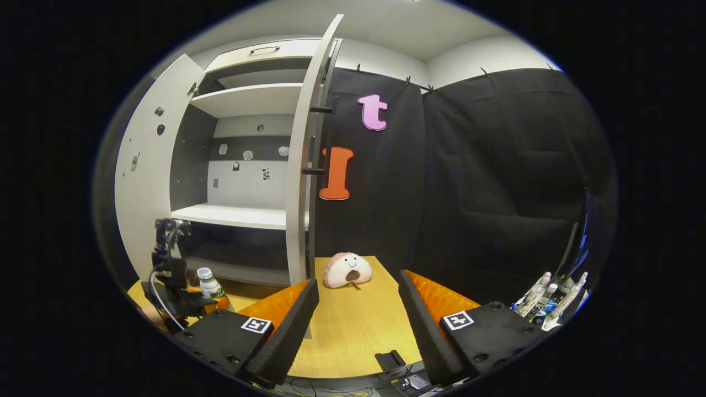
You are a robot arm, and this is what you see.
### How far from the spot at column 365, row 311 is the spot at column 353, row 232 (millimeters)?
503

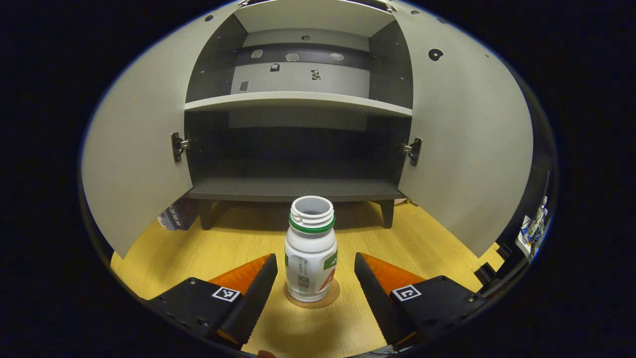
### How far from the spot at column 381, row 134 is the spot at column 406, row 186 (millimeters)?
192

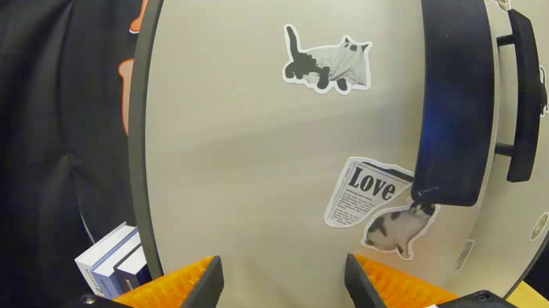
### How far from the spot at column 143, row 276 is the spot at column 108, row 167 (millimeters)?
562

